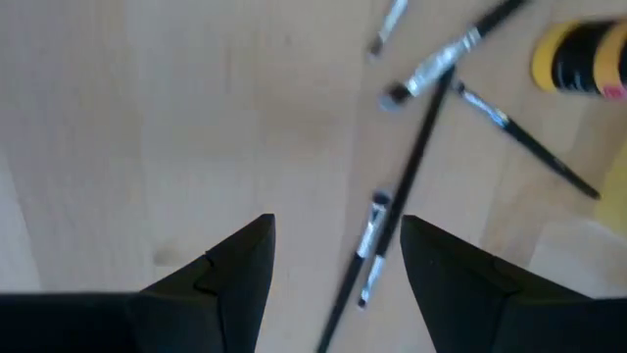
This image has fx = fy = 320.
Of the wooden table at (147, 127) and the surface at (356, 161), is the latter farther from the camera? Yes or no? Yes.
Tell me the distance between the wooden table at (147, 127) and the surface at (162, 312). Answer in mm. 105 mm.
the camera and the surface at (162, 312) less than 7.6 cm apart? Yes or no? Yes.
